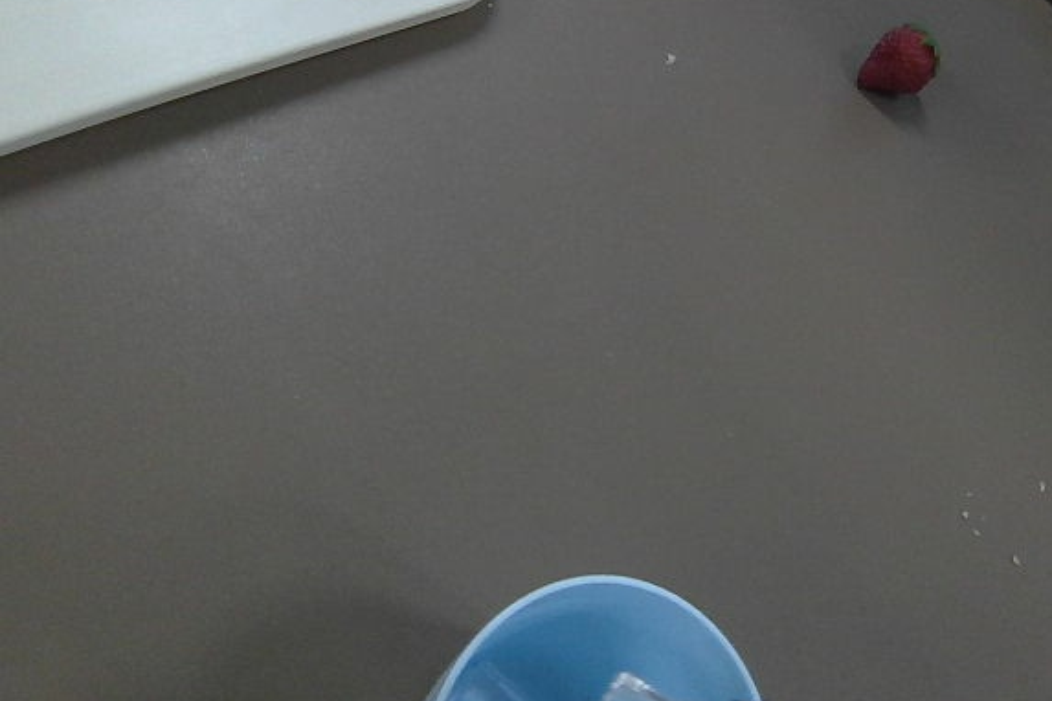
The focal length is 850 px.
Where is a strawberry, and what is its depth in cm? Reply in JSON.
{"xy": [900, 65], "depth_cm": 40.1}
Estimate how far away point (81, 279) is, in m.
0.255
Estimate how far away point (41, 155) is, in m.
0.267
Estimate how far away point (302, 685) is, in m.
0.230
